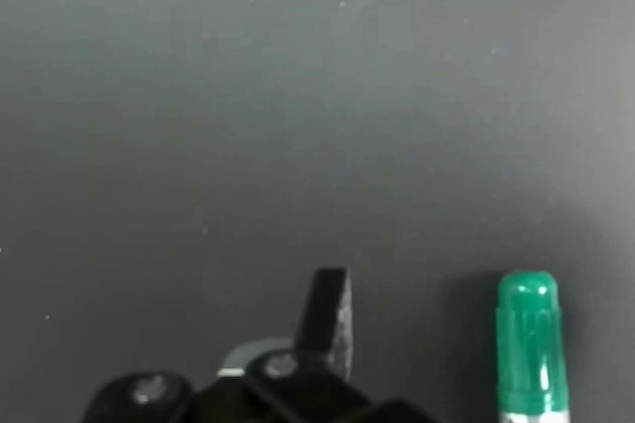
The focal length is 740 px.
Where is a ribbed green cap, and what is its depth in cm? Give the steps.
Position in the image: (528, 315)
Edges: (525, 273), (534, 414)
Size in pixels = √((534 - 525)² + (414 - 273)²) = 141 px
Physical size ≈ 3.4 cm
Depth = focal length × physical size / size in pixels = 740 × 3.4 / 141 = 17.8 cm
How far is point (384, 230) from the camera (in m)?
0.19
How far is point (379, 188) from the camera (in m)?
0.19
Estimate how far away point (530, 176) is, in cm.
19.2
